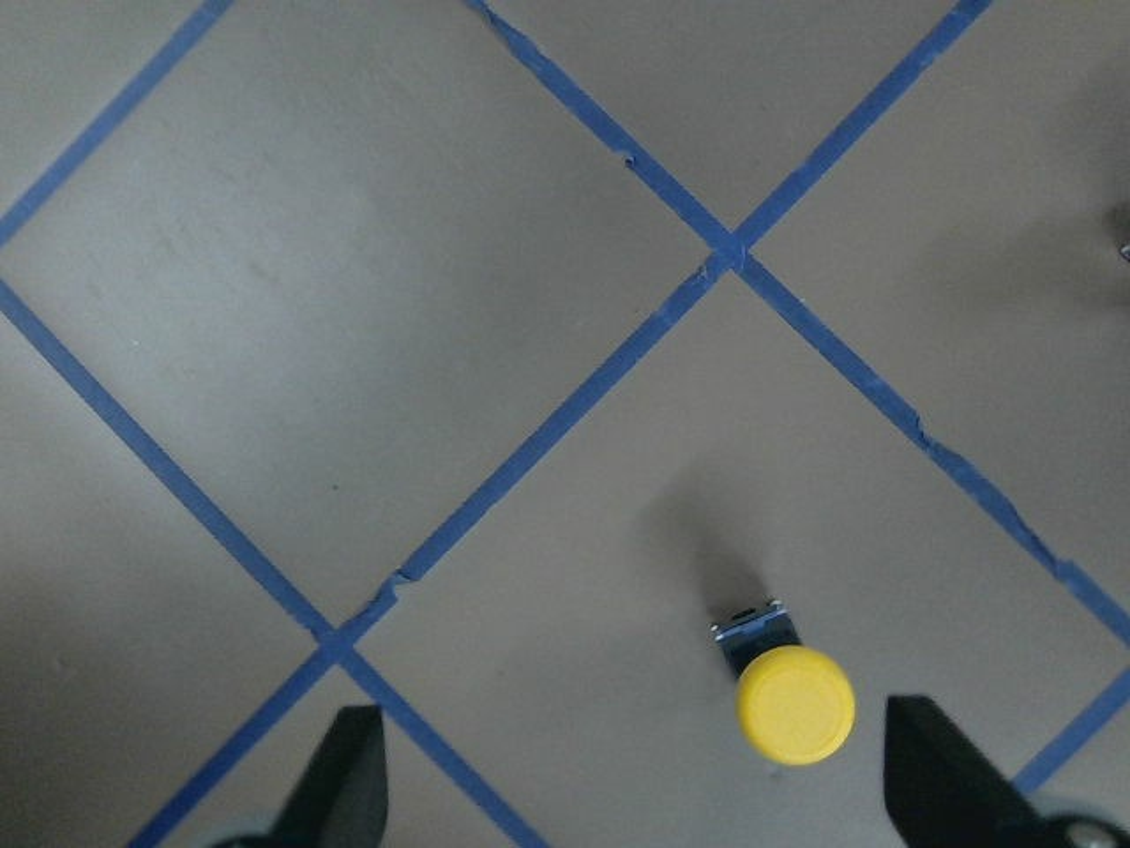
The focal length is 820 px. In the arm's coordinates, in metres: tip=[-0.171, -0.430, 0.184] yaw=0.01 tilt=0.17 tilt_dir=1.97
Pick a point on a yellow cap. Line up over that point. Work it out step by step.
Yellow cap: at (795, 705)
Spot straight below the gripper: (629, 592)
Gap right in the picture ≈ 0.054 m
Gap up in the picture ≈ -0.027 m
Picture right, in the arm's axes = (cos(yaw), sin(yaw)) = (cos(0.01), sin(0.01)) = (1.000, 0.010)
Picture up, in the arm's axes = (-sin(yaw), cos(yaw)) = (-0.010, 1.000)
Move = gap right × picture right + gap up × picture up = 0.054 × (1.000, 0.010) + (-0.027) × (-0.010, 1.000) = (0.054, -0.026) m
Target = tip + move = (-0.171, -0.430) + (0.054, -0.026) = (-0.117, -0.456) m
Distance to move = √(0.054² + (-0.026)²) = 0.060 m
Lined up to begin with (within 0.02 m)? 0.060 ≥ 0.02, so no
